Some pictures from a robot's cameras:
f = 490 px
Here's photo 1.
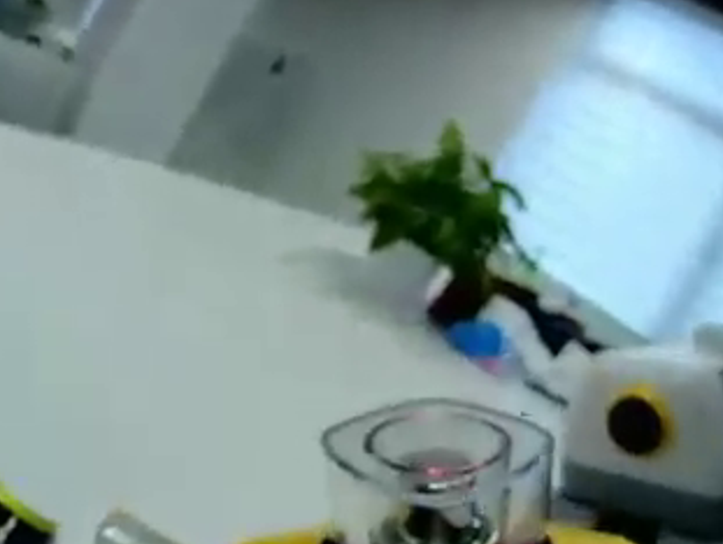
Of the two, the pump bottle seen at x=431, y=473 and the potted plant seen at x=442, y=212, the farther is the potted plant.
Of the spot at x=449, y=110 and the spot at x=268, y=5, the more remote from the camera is the spot at x=268, y=5.
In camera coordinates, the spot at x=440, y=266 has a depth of 0.98 meters.
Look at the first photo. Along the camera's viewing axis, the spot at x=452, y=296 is 1.05 meters out.
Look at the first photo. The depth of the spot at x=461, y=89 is 2.40 meters.
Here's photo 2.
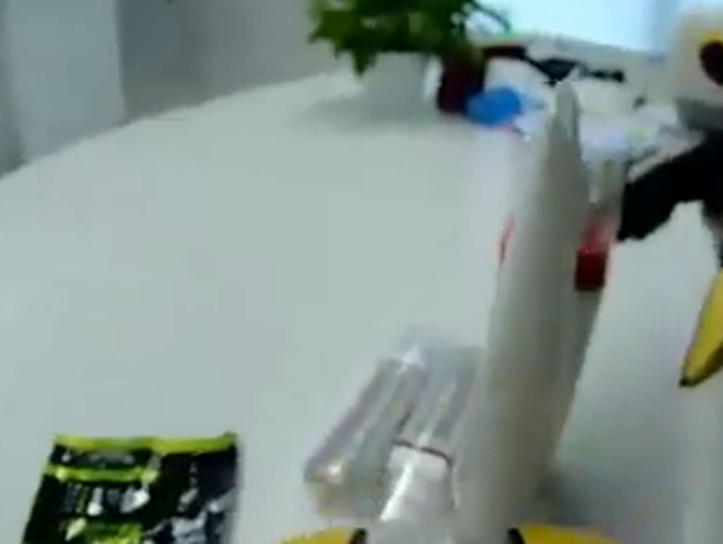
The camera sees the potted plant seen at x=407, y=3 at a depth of 0.86 meters.
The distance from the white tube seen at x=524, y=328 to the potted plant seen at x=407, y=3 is 0.93 meters.
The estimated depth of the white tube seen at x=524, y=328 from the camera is 0.10 meters.
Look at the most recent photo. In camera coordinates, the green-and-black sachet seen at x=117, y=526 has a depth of 0.19 meters.
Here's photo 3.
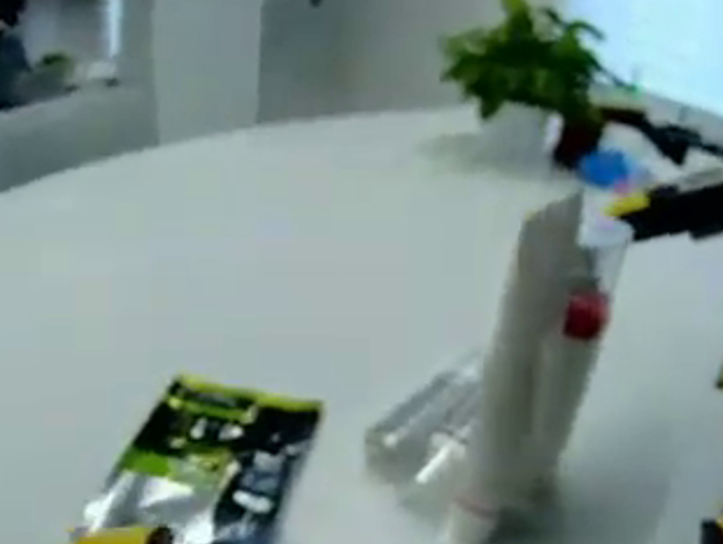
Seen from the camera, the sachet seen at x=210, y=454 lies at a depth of 0.28 meters.
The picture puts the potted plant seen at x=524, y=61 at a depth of 0.92 meters.
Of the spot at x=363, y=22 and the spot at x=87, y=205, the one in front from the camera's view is the spot at x=87, y=205.
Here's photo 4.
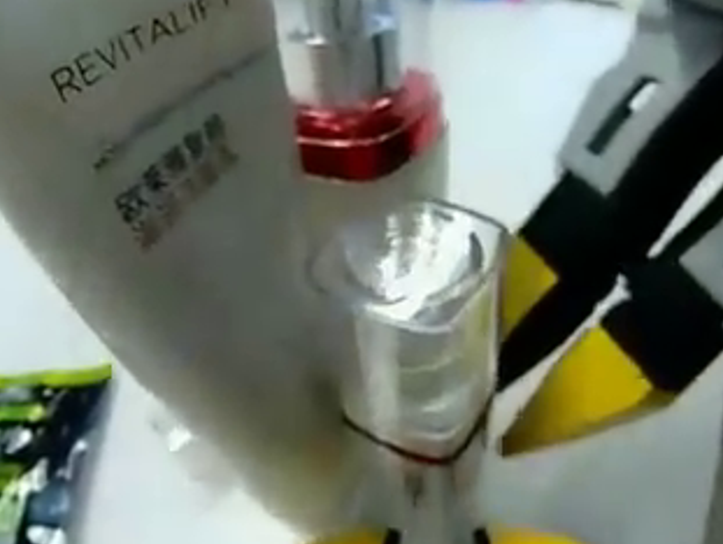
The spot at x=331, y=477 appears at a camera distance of 0.11 meters.
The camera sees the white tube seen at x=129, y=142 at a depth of 0.05 meters.
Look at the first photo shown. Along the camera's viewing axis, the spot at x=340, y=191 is 2.69 meters out.
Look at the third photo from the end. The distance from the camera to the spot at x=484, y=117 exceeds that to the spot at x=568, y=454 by 0.65 meters.
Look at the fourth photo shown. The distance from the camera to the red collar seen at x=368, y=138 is 0.09 meters.
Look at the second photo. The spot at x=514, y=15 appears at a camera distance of 1.91 meters.
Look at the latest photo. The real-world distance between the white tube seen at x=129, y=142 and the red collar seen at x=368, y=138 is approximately 0.05 meters.
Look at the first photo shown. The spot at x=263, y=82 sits 3.04 meters from the camera.
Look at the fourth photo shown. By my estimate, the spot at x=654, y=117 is 0.10 meters from the camera.
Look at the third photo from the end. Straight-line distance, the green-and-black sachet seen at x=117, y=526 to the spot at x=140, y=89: 3.41 meters.
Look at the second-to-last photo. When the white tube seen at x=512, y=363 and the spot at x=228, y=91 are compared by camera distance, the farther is the spot at x=228, y=91.
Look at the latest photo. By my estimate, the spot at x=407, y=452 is 0.09 meters from the camera.
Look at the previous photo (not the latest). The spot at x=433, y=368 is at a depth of 0.37 meters.
